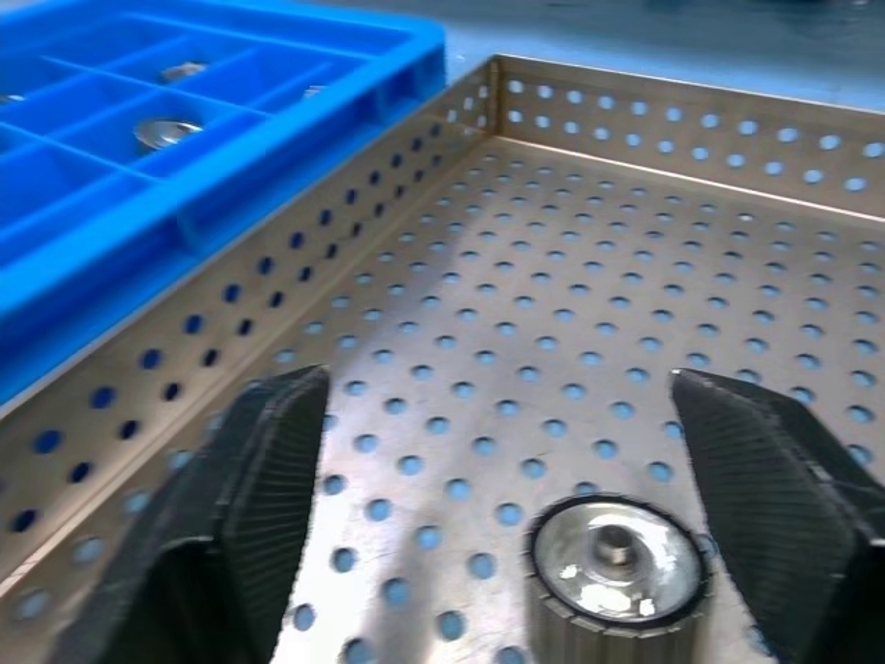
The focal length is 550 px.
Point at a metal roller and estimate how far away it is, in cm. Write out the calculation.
Position in the image: (618, 573)
Endpoints: (528, 578), (710, 578)
Span in pixels = 710 - 528 = 182 px
Actual span ≈ 3.3 cm
Distance = focal length · actual span / span in pixels = 550 · 3.3 / 182 = 10.0 cm
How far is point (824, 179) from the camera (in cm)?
21.6
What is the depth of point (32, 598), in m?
0.13
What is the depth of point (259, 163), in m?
0.16
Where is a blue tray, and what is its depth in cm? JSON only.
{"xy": [108, 217], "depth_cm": 13.4}
